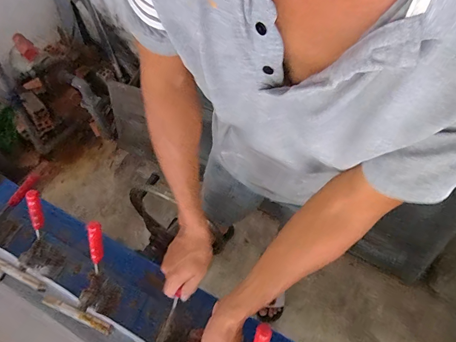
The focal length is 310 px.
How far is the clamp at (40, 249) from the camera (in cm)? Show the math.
Edge pixels: (39, 192), (31, 269)
Real size ≈ 14.2 cm
Size in pixels = √((39 − 31)² + (269 − 192)²) = 77 px
Distance = focal length × real size ÷ size in pixels = 310 × 14.2 ÷ 77 = 57.2 cm
